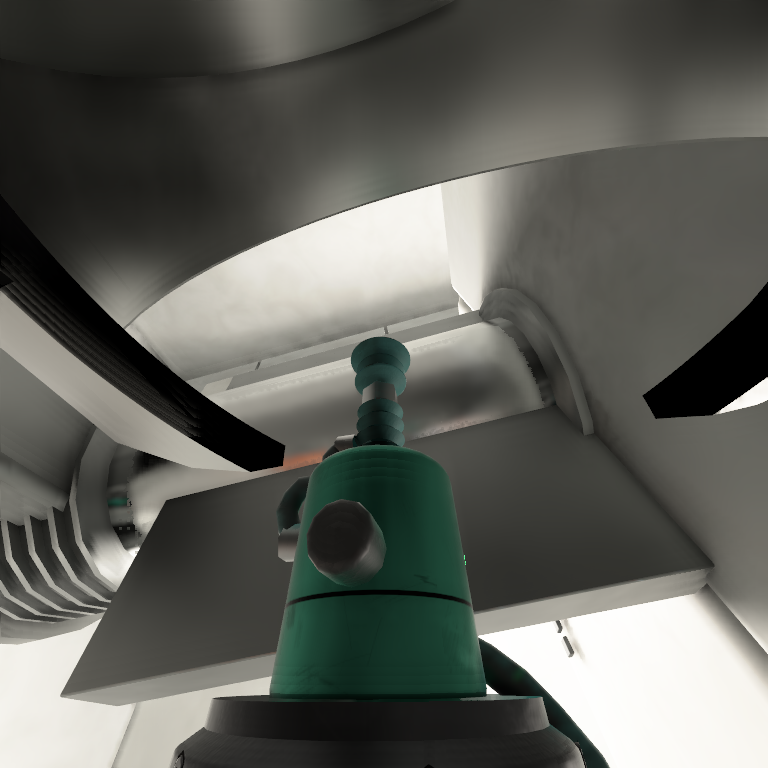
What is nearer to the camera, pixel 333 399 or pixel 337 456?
pixel 337 456

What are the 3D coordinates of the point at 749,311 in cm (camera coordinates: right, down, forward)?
(1.6, -0.3, 1.3)

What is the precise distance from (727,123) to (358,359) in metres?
0.10

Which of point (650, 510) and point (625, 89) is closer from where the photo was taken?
point (625, 89)

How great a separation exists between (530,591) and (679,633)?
0.18 meters

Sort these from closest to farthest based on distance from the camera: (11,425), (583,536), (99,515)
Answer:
1. (583,536)
2. (11,425)
3. (99,515)

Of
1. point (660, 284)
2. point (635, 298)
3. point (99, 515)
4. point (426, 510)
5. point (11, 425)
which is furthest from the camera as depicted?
point (99, 515)

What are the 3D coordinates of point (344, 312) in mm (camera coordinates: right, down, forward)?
(-374, -677, 2807)

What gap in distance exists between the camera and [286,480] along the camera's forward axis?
0.34 meters

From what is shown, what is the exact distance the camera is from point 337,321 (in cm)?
285.3

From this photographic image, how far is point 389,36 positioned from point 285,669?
0.15 metres

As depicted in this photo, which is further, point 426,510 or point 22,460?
point 22,460

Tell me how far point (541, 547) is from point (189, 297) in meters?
3.11

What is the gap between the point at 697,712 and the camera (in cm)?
26.5

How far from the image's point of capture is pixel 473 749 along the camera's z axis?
0.110 ft

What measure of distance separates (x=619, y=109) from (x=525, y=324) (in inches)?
12.41

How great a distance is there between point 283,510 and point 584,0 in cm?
13.8

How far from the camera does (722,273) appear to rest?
0.15 m

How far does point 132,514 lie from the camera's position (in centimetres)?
36.8

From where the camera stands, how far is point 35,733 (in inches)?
58.89

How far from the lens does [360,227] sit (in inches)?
94.33

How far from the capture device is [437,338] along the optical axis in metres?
0.42

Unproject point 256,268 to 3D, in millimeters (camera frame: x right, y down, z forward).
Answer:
(-1076, -975, 2503)
